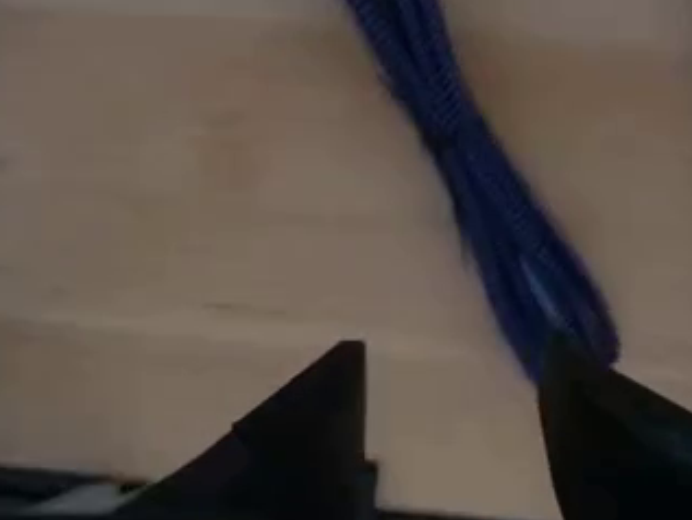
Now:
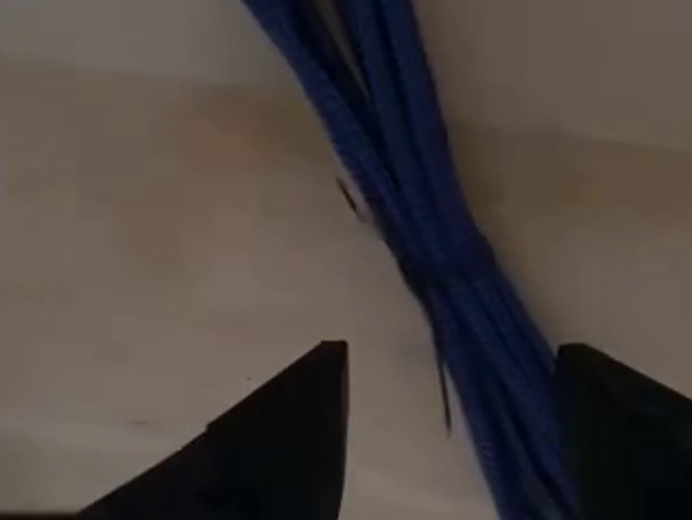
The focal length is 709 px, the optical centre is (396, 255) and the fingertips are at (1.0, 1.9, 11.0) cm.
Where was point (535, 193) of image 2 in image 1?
[514, 82]
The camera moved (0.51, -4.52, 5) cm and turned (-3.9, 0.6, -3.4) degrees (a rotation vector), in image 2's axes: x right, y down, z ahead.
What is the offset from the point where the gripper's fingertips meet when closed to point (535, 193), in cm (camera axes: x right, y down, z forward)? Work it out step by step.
Same point in image 1: (514, 82)
Lens distortion: small
Without the rotation = (514, 82) rotated by (3.9, -0.6, 3.4) degrees = (520, 38)
Shift in y = 38 - 193 = -155 px
Pixels from centre = 38 - 255 = -217 px
Depth = (focal length * move down - pixels from centre * move ahead) / shift = (709 * (-4.52) - (-217) * 5) / (-155) = (-3204.68 - (-1085)) / (-155) = -2119.68 / (-155) = 13.7 cm
Right of the camera = (x - centre x) * depth / focal length = (535 - 396) * 13.7 / 709 = 2.7 cm
Down from the camera = (y - centre y) * depth / focal length = (193 - 255) * 13.7 / 709 = -1.2 cm
From the fingertips = (right, down, depth) - fingertips = (2.7, -1.2, 13.7) - (1.0, 1.9, 11.0) = (1.7, -3.1, 2.7) cm
Between the fingers? no
